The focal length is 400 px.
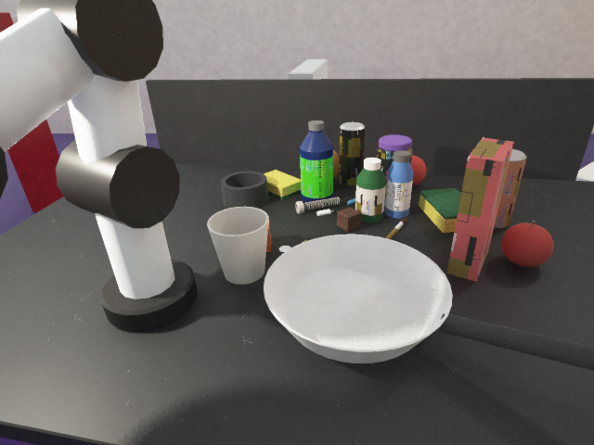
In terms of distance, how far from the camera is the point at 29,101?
34.1 centimetres

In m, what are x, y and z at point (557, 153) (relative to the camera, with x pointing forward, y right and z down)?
(1.057, 0.695, -0.185)

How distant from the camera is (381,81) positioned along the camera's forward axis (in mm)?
1060

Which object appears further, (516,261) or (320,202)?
(320,202)

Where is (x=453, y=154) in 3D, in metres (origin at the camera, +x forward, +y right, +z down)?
(1.115, 0.440, -0.192)

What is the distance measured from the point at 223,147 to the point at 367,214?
2.196 ft

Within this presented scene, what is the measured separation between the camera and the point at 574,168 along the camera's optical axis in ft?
3.500

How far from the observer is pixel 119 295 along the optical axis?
0.528 metres

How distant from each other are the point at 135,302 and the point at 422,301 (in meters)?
0.380

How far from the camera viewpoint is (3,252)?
0.701m

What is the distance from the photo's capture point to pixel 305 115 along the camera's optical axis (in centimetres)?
114.8

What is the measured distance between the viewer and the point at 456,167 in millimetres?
1131

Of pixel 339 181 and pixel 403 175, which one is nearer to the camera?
pixel 403 175

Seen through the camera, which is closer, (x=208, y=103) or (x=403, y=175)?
(x=403, y=175)

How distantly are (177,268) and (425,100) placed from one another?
0.812 meters

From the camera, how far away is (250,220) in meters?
0.619

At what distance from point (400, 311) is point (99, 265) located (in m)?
0.482
